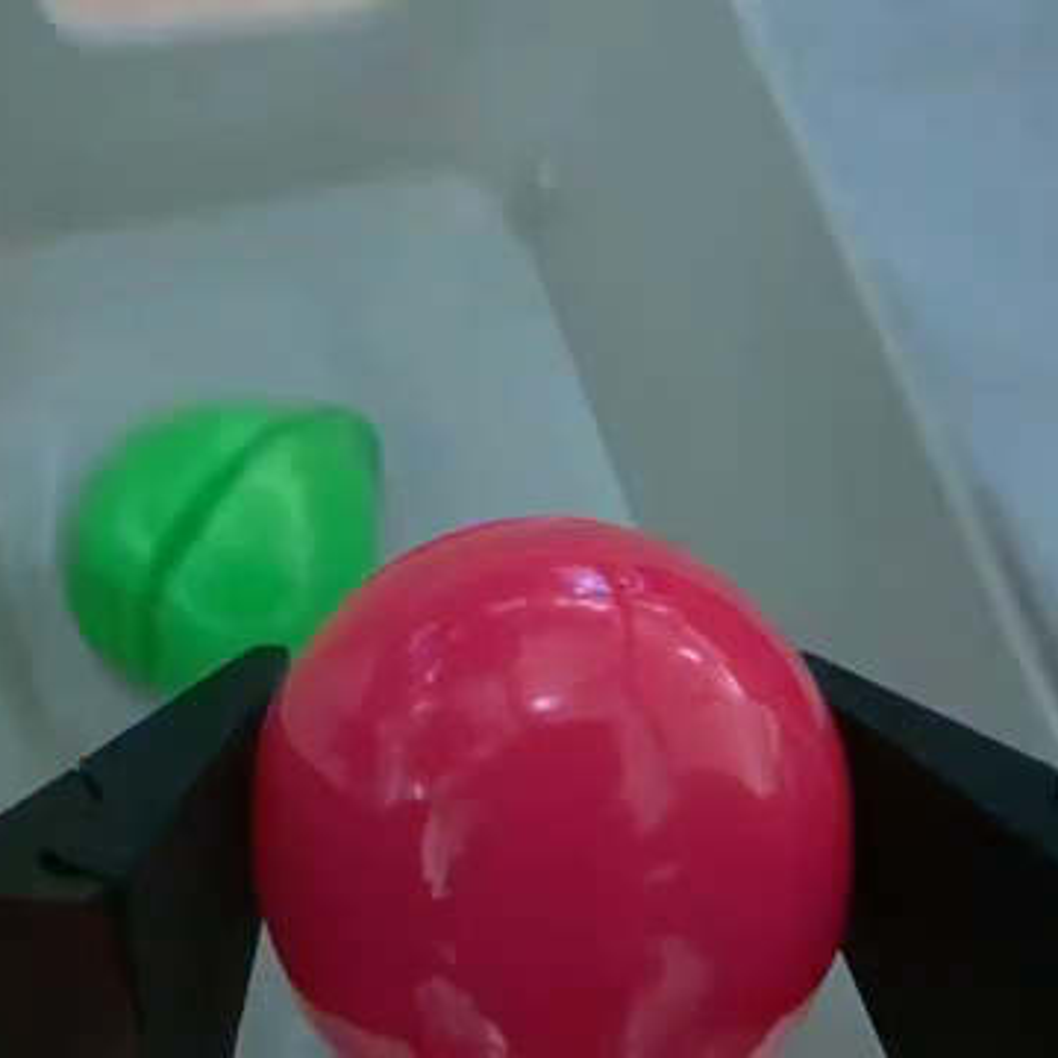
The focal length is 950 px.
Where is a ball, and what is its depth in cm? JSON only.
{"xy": [556, 841], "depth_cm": 6.8}
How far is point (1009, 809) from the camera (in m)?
0.069
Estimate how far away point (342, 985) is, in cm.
7.3
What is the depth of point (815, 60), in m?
0.229
